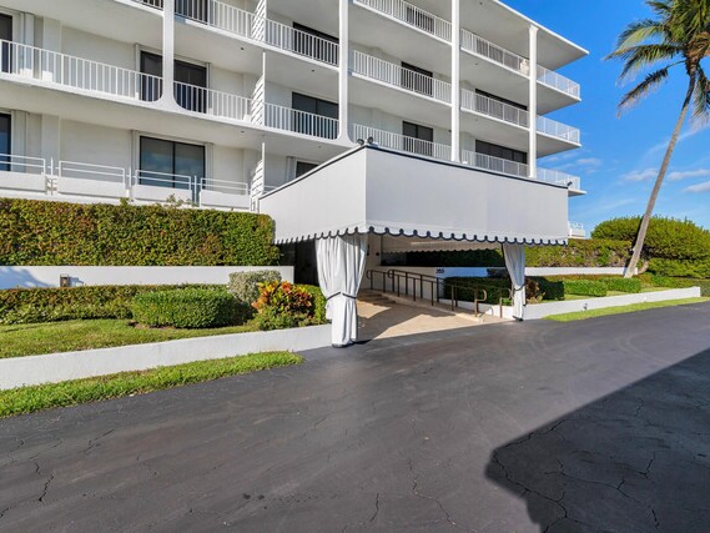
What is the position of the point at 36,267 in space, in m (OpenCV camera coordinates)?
(-7.64, 0.03, 8.44)

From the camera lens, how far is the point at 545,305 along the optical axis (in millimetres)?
12997

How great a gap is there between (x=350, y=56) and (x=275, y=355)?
1434cm

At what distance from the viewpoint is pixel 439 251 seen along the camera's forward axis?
16.9 meters

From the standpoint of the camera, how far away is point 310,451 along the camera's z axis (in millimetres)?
3720

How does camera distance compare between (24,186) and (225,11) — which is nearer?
(24,186)

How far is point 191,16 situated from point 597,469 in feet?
55.1

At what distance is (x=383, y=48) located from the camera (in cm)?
1708

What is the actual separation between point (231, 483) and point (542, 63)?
1120 inches

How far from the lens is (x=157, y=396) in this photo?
17.3 ft

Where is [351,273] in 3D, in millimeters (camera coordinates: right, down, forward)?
(-82, 180, 8375)

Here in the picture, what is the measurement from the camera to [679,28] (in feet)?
60.3

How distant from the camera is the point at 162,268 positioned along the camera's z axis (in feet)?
32.1

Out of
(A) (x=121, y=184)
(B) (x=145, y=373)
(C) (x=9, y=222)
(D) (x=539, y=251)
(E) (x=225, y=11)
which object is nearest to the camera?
(B) (x=145, y=373)

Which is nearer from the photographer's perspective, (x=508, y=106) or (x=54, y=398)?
(x=54, y=398)

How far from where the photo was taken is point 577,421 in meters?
4.44

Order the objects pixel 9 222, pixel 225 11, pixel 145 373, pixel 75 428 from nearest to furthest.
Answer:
1. pixel 75 428
2. pixel 145 373
3. pixel 9 222
4. pixel 225 11

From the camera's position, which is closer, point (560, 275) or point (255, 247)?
point (255, 247)

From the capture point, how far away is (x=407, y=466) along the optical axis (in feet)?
11.3

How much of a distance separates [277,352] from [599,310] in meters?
14.0

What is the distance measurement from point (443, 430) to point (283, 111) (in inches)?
550

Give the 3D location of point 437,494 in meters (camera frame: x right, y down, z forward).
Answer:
(0.70, 1.95, 2.99)

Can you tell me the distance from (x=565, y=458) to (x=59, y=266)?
1096 cm
